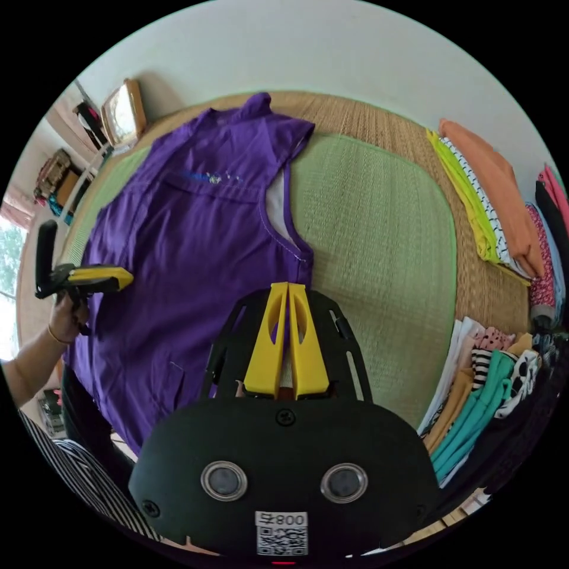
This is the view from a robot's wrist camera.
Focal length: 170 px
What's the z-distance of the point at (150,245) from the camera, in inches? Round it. I'd estimate 8 inches.
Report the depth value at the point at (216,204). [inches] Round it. 8 inches or so.
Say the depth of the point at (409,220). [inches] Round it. Its depth is about 7 inches.
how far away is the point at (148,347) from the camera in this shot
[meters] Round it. Approximately 0.17 meters.
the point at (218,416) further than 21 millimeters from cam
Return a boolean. True
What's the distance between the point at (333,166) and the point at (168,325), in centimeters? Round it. 32 centimeters or so.
